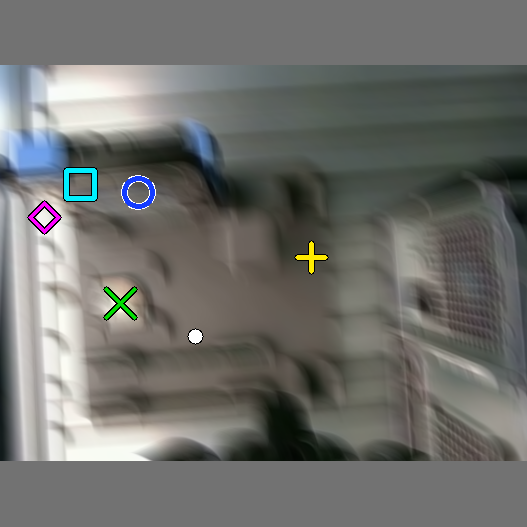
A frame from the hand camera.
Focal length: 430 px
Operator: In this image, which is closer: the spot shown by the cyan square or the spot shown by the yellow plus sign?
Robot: The spot shown by the cyan square.
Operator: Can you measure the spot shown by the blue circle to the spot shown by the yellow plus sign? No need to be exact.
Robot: 171 mm.
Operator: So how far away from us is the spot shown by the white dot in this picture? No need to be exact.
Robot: 361 mm.
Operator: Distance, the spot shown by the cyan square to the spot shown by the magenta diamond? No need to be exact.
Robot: 171 mm.
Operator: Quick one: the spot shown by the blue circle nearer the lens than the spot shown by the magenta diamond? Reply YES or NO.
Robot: YES.
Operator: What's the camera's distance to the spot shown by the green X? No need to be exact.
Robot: 349 mm.
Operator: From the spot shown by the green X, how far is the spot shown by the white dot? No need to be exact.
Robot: 68 mm.
